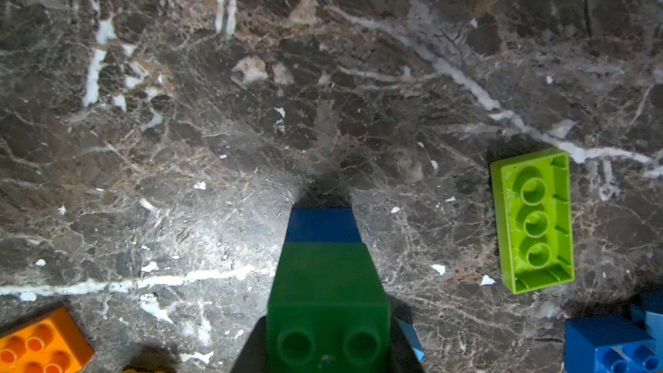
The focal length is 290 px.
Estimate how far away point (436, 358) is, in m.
0.172
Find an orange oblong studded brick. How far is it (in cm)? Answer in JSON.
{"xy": [42, 352], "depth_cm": 15.2}
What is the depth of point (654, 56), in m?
0.143
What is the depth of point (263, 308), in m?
0.162
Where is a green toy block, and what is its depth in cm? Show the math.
Pixel: (530, 179)
Opposite edges: (528, 154), (542, 287)
Apparent size = √((542 − 528)² + (287 − 154)²) = 134 px
Physical size ≈ 6.6 cm
Distance = focal length × physical size / apparent size = 290 × 6.6 / 134 = 14.3 cm
